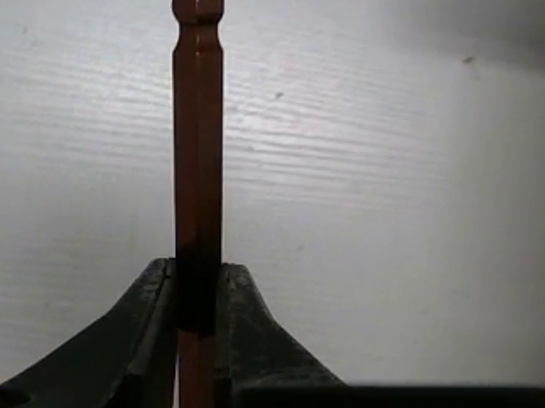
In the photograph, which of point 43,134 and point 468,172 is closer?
point 43,134

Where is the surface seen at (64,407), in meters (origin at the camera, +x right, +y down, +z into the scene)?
(-0.022, 0.022, 0.070)

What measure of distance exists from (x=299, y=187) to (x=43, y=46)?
5.01 inches

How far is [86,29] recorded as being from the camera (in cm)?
27.9

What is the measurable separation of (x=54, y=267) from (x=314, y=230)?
0.116 metres

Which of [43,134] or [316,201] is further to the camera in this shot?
[316,201]

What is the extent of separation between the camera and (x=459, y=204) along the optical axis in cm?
31.1

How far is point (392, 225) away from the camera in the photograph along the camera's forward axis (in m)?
0.307

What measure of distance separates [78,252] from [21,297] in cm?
3.2

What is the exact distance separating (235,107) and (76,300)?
11.0 cm

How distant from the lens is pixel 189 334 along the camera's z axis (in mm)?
144

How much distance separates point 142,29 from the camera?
0.928 feet

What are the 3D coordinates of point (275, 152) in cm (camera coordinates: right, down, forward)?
(0.1, -2.3, 29.6)

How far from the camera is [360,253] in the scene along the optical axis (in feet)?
1.001

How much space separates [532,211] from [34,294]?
0.230 metres

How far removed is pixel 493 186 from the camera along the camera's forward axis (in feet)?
1.026

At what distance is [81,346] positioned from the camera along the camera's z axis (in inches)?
3.67

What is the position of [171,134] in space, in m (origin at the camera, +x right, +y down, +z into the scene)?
(-0.044, -0.031, 0.288)

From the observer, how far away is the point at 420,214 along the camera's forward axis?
308 mm

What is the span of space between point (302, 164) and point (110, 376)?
0.222m

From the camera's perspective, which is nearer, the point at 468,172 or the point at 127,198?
the point at 127,198
